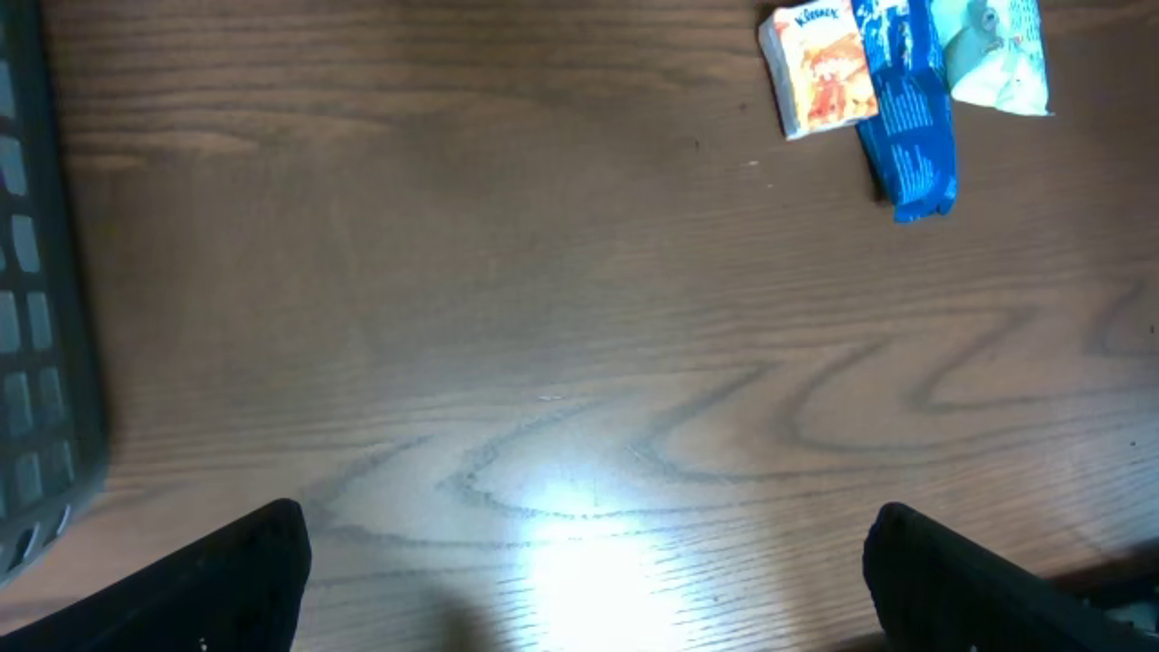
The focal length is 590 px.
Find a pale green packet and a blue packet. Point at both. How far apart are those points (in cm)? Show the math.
Pale green packet: pixel (987, 28), depth ≈ 37.0 cm
Blue packet: pixel (908, 136), depth ≈ 36.4 cm
Offset in the image plane ≈ 9.0 cm
Depth offset = 37.0 - 36.4 = 0.6 cm
Straight-line distance = √(offset in the image plane² + depth offset²) = √(9.0² + 0.6²) = 9.0 cm
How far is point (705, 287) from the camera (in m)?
0.37
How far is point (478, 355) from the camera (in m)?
0.35
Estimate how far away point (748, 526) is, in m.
0.39
